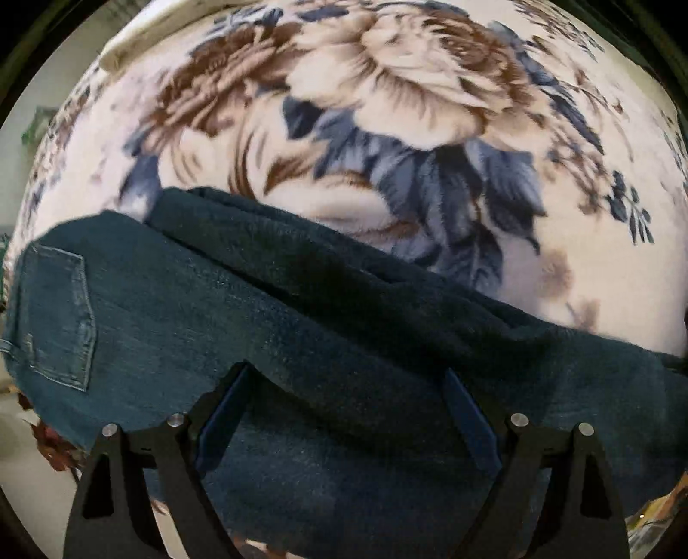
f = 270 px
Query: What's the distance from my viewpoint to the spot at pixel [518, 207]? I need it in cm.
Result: 10.2
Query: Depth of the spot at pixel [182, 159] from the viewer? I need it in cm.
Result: 12.2
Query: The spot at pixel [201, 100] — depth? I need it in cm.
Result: 12.5
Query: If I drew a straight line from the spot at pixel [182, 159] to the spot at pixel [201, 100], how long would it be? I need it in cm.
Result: 5.1
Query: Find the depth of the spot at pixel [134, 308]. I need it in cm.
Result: 11.1
